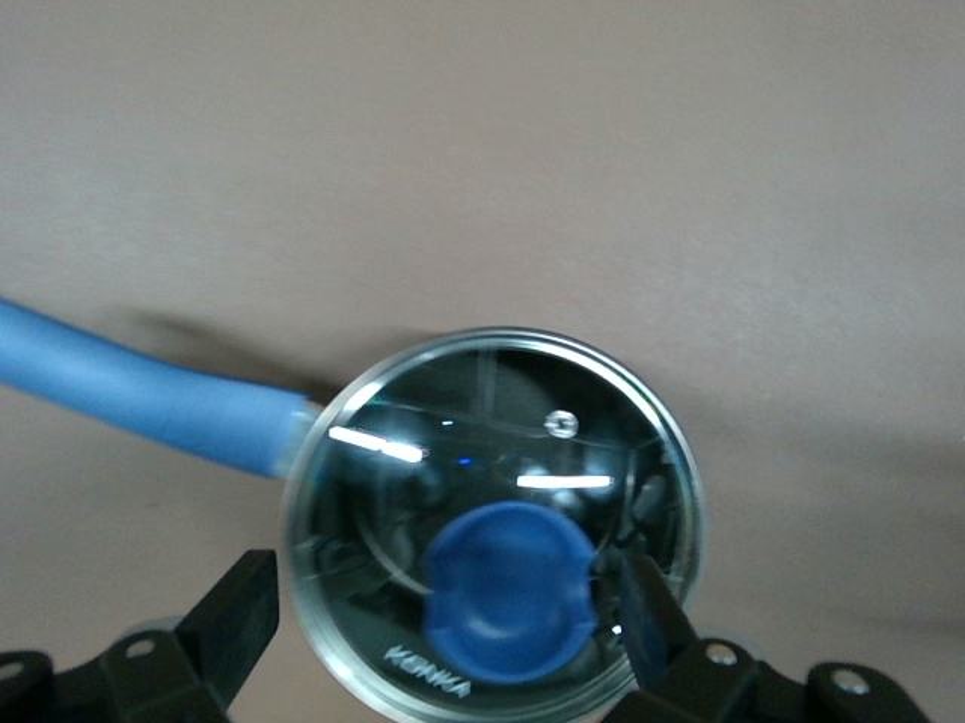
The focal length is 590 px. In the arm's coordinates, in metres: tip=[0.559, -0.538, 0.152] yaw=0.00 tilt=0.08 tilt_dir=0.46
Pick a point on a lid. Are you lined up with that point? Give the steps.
Lid: at (493, 455)
Where the gripper would land: (449, 553)
Offset right in the picture ≈ 0.019 m
Offset up in the picture ≈ 0.021 m
Picture right, in the arm's axes = (cos(yaw), sin(yaw)) = (cos(0.00), sin(0.00)) = (1.000, 0.000)
Picture up, in the arm's axes = (-sin(yaw), cos(yaw)) = (0.000, 1.000)
Move = offset right · picture right + offset up · picture up = 0.019 · (1.000, 0.000) + 0.021 · (0.000, 1.000) = (0.019, 0.021) m
Goal = tip + move = (0.559, -0.538) + (0.019, 0.021) = (0.578, -0.517) m
Length of the move = √(0.019² + 0.021²) = 0.028 m
Lined up (within 0.02 m)? 0.028 ≥ 0.02, so no
